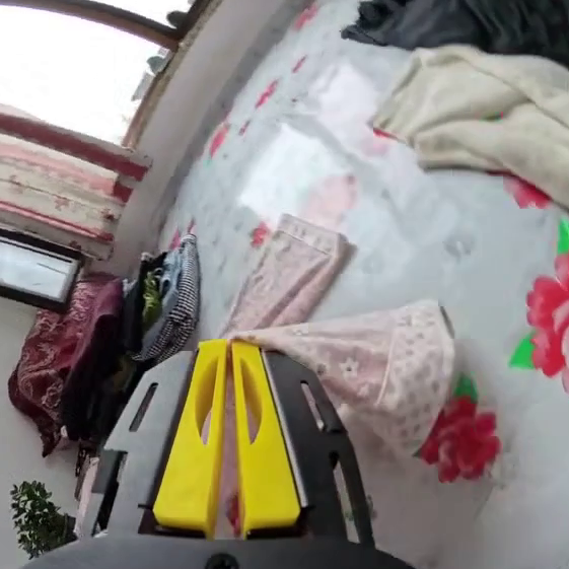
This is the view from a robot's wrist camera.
Between pixel (x=82, y=108) and pixel (x=39, y=531), what's closest to the camera? Answer: pixel (x=39, y=531)
How far does pixel (x=39, y=531) sit from pixel (x=59, y=536)? Answer: around 11.2 centimeters
the depth at pixel (x=59, y=536)? Answer: around 63.6 centimeters
How far is pixel (x=366, y=237) located from pixel (x=266, y=285)? Answer: around 20.9 centimeters
Find the real distance, not the image one, between pixel (x=165, y=198) and pixel (x=82, y=108). Answer: around 84.0 centimeters
